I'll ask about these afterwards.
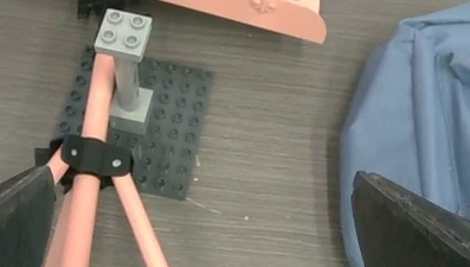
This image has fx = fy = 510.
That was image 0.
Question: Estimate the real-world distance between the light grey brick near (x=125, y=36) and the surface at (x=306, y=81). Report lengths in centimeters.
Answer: 22.4 centimeters

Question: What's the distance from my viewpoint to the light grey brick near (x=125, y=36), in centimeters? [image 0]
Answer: 34.1 centimeters

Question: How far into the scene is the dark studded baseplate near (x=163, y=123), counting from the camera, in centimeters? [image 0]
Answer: 47.2 centimeters

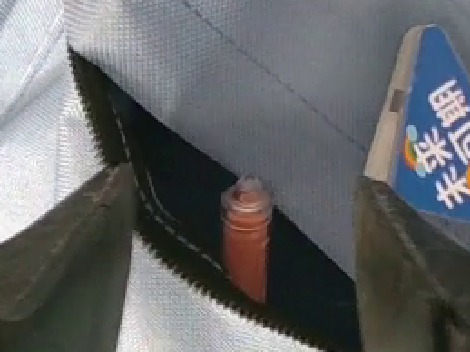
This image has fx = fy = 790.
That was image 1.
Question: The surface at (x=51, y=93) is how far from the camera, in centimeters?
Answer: 20.6 centimeters

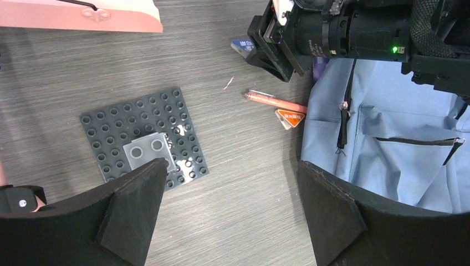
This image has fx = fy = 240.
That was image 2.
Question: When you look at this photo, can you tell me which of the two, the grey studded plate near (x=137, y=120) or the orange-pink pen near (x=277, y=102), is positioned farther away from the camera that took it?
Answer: the orange-pink pen

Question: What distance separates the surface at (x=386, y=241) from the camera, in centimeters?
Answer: 6.2 centimeters

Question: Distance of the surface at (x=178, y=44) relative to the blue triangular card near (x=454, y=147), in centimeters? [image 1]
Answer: 6.1 centimeters

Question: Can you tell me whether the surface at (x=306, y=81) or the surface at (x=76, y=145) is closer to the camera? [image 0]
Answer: the surface at (x=76, y=145)

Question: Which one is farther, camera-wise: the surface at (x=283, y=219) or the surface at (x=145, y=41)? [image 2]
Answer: the surface at (x=283, y=219)

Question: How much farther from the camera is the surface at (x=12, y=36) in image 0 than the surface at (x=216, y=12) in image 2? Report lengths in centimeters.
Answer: 14.2 centimeters

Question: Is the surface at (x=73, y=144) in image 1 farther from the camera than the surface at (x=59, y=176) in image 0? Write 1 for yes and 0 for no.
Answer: 0

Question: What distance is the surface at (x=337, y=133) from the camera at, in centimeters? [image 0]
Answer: 49.3 centimeters

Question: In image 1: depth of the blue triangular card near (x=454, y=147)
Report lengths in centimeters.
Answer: 16.3 centimeters

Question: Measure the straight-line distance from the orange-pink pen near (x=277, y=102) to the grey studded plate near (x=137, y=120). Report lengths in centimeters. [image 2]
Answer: 20.2 centimeters

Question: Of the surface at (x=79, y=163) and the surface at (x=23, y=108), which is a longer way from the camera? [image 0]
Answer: the surface at (x=23, y=108)

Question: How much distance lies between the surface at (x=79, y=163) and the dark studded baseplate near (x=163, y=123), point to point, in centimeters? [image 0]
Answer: 12.8 centimeters

